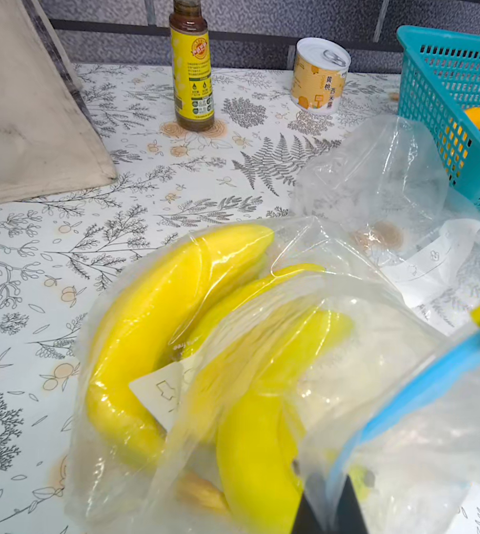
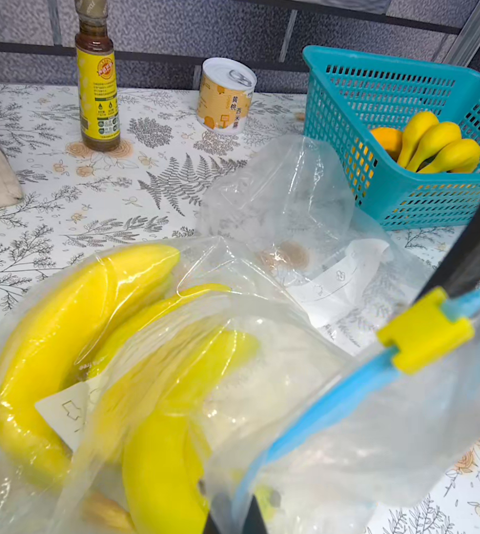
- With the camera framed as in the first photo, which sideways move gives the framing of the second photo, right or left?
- right
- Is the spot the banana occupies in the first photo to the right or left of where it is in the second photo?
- right
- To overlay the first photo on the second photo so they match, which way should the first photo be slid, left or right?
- left
